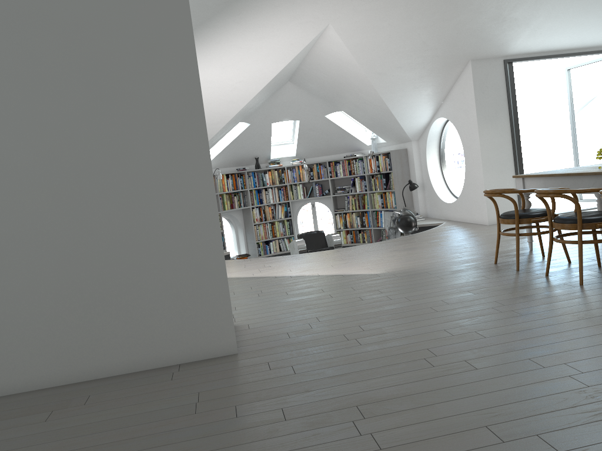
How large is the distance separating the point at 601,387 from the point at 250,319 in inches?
99.6

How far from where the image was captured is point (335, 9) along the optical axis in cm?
609

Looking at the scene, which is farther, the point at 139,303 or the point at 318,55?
the point at 318,55

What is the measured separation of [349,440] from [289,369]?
2.96 feet

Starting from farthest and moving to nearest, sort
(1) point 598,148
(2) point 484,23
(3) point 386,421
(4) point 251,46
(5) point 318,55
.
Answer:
(1) point 598,148 > (5) point 318,55 > (2) point 484,23 > (4) point 251,46 > (3) point 386,421

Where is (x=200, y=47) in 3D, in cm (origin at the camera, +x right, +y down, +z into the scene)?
(-121, -195, 628)

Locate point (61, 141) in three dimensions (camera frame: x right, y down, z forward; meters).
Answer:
(-1.43, -0.41, 3.10)

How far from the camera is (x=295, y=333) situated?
359cm

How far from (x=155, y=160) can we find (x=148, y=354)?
47.3 inches

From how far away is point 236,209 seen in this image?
1092 cm

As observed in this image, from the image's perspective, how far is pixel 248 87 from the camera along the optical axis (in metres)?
7.23

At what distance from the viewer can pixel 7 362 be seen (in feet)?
10.2

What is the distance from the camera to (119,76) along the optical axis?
314 cm

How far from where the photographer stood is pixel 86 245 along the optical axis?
3146 mm

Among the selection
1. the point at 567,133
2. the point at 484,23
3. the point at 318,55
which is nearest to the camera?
the point at 484,23

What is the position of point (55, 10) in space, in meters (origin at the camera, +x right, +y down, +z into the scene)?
(-1.44, -1.18, 3.06)

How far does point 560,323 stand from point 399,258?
2907mm

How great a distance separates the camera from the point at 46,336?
3.13 metres

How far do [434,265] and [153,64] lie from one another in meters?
3.42

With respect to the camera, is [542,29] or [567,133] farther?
[567,133]

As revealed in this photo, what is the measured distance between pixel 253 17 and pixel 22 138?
11.7 feet

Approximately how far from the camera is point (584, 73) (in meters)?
35.2

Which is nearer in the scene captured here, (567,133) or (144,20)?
(144,20)
